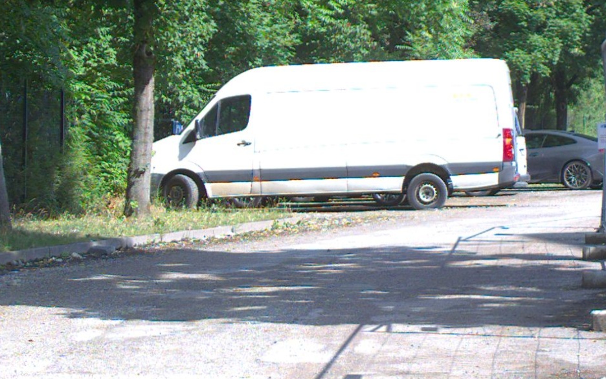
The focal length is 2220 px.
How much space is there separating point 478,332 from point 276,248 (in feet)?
30.9

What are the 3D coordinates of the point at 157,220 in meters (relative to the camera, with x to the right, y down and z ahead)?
(-1.87, 0.39, 28.37)

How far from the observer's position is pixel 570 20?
63586 millimetres

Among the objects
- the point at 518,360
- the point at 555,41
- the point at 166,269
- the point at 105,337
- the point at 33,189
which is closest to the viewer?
the point at 518,360

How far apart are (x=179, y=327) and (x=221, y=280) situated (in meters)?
4.38

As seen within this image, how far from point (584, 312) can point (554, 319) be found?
0.60m

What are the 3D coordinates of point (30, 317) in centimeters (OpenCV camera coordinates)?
(-206, 96, 1672)

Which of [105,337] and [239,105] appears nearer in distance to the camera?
[105,337]

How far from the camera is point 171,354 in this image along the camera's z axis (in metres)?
14.4

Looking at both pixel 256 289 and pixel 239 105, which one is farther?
pixel 239 105

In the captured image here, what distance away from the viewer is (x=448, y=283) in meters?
19.5

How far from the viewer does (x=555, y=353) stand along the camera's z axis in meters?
14.2

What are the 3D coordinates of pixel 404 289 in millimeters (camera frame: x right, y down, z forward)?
(863, 846, 18969)

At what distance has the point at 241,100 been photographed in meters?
39.7

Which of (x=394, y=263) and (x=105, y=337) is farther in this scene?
(x=394, y=263)

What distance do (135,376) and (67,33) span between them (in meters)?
23.7

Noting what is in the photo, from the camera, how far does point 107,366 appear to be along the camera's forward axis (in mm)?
13916

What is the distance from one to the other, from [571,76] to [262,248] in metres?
45.4

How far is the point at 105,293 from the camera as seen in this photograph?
1887 centimetres

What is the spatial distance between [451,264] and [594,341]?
685 cm

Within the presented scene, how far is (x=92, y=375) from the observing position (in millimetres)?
13509

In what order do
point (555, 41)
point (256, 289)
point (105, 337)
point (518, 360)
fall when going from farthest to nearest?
point (555, 41) > point (256, 289) > point (105, 337) > point (518, 360)

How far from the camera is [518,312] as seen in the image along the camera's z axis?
55.0 ft
